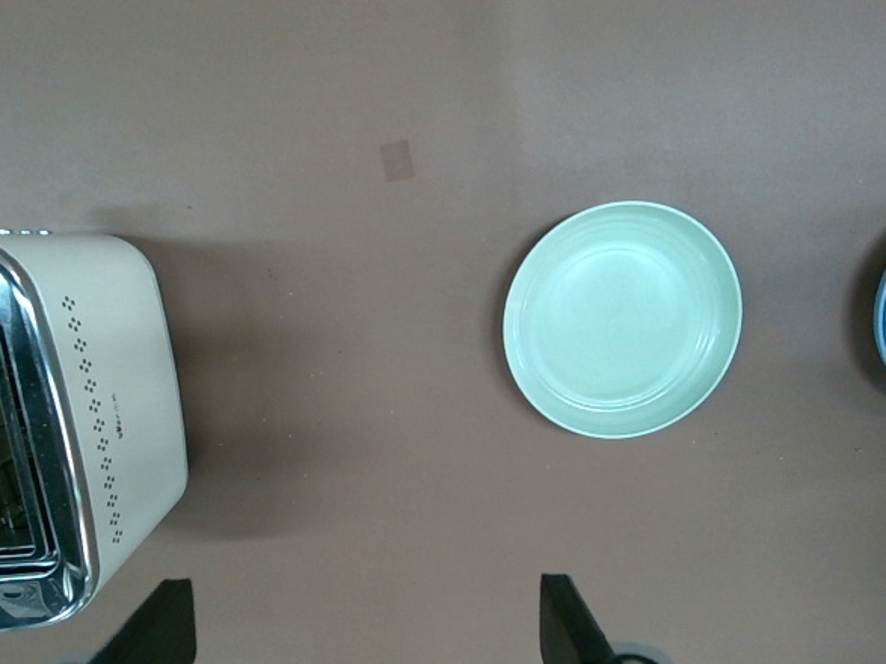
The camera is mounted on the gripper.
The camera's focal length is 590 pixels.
- Relative to the toaster seen at (52, 436), is the camera's pointing error a rightward one?
- yes
- To centre the pale green plate seen at (622, 316) in the frame, would a right or left pan of the camera help?
- right
- If you kept only the pixel columns with index above width / 2, would the toaster seen at (52, 436) still be visible?
- no
